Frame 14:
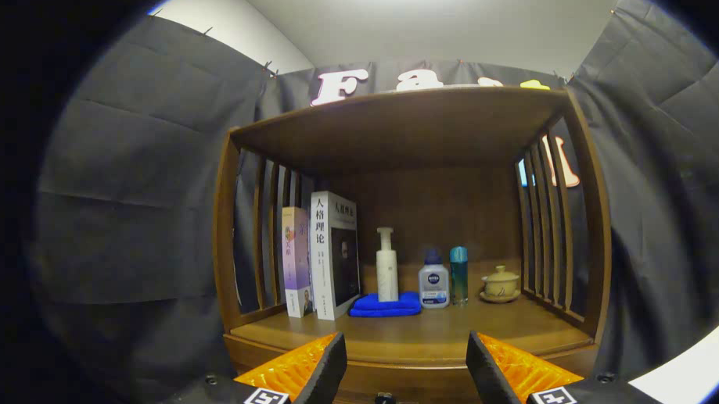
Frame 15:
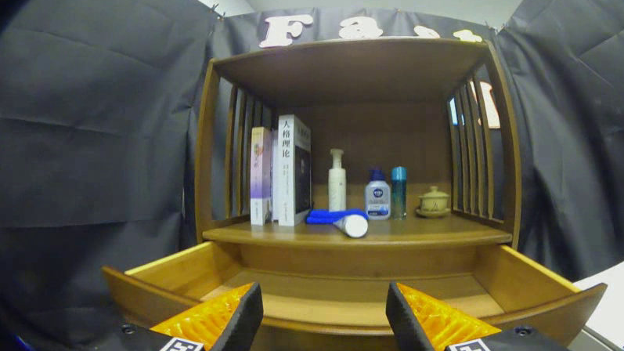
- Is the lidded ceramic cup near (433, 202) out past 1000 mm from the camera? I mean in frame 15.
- no
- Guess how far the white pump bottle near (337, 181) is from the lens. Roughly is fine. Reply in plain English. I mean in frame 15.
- Its depth is about 619 mm.
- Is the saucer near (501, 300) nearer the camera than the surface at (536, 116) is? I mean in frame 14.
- no
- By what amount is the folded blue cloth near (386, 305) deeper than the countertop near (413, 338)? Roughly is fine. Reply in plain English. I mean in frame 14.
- My estimate is 129 mm.
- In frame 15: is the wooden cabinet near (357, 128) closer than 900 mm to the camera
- yes
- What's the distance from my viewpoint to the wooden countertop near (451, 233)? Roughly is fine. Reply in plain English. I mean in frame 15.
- Its depth is about 378 mm.
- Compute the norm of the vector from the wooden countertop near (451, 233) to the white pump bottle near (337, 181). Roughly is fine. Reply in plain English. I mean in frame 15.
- I'd say 312 mm.
